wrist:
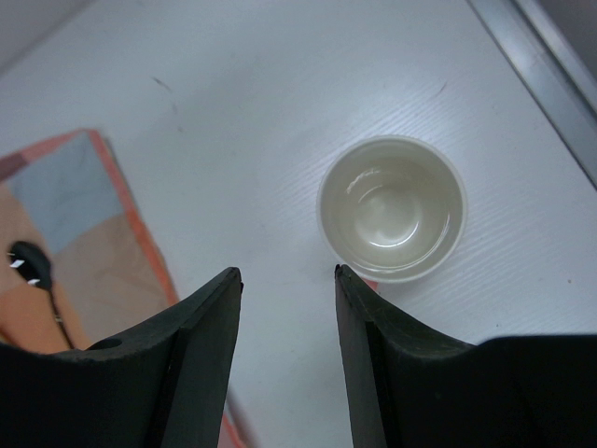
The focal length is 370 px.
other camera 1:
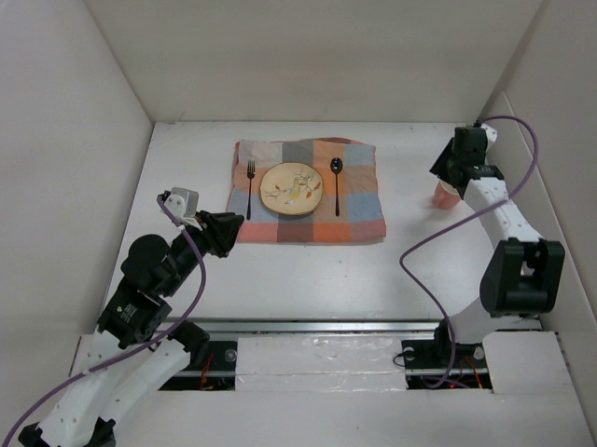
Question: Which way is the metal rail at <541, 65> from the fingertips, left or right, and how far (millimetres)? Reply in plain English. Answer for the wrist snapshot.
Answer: Lining my fingers up with the metal rail at <541, 65> takes a sideways move of 193 millimetres right.

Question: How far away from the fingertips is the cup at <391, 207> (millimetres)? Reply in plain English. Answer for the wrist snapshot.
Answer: From the fingertips, the distance to the cup at <391, 207> comes to 171 millimetres.

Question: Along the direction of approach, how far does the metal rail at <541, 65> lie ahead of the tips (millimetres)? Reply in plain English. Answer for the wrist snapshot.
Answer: The approach-axis offset between the TCP and the metal rail at <541, 65> is 195 millimetres.

